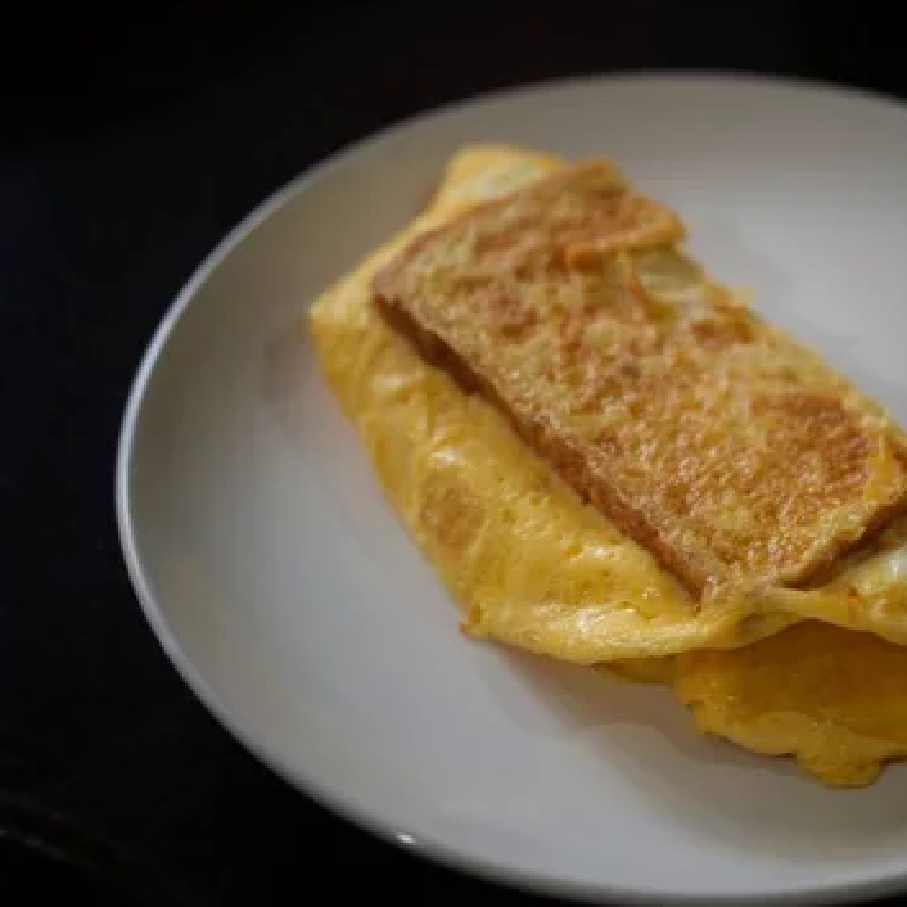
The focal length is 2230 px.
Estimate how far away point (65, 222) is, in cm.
54.0
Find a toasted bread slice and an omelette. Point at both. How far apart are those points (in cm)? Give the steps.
Toasted bread slice: at (656, 384), depth ≈ 45.3 cm
Omelette: at (638, 615), depth ≈ 42.0 cm
Gap across the image ≈ 4.4 cm
Depth gap = 45.3 - 42.0 = 3.3 cm
Straight-line distance = sqrt(gap across the image^2 + depth gap^2) = sqrt(4.4^2 + 3.3^2) = 5.5 cm
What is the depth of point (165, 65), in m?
0.59
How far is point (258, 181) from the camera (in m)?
0.56
